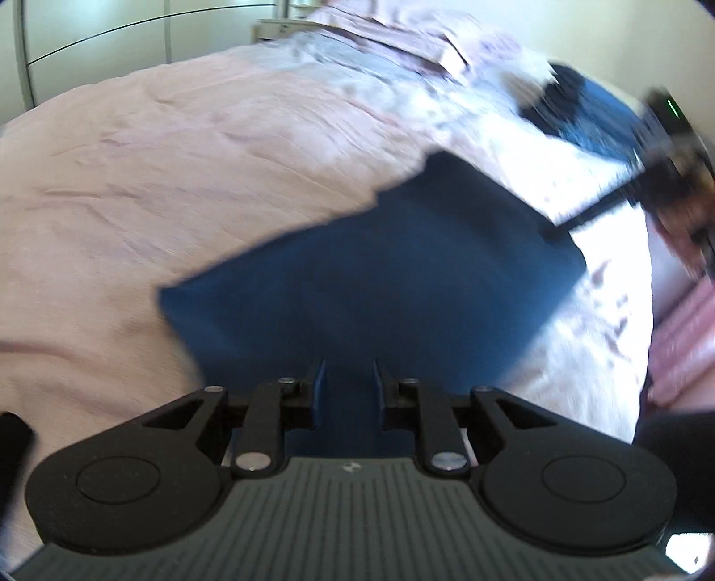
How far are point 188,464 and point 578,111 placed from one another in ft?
3.17

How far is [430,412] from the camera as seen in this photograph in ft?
0.27

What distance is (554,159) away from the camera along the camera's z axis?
1.835 feet

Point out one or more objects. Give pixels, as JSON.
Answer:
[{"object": "pink bedspread", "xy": [156, 170]}, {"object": "dark blue garment", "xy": [380, 277]}]

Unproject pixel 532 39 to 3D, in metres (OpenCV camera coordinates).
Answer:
(0.705, -0.986, 0.920)

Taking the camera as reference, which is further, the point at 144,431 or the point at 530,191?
the point at 530,191

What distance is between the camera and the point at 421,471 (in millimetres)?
59

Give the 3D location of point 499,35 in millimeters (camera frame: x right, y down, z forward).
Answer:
(513, -895, 860)

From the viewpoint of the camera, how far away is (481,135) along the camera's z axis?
57.2cm

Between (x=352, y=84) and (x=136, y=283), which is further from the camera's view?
(x=352, y=84)

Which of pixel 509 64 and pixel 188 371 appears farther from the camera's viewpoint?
pixel 509 64

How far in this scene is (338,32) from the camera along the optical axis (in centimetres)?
96.5

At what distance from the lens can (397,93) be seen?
69.0 centimetres

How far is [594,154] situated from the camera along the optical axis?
0.66 metres

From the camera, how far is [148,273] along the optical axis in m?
0.26

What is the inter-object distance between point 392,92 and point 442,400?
774 millimetres

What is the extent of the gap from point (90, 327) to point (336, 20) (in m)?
1.27

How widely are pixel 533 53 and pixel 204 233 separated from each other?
1325mm
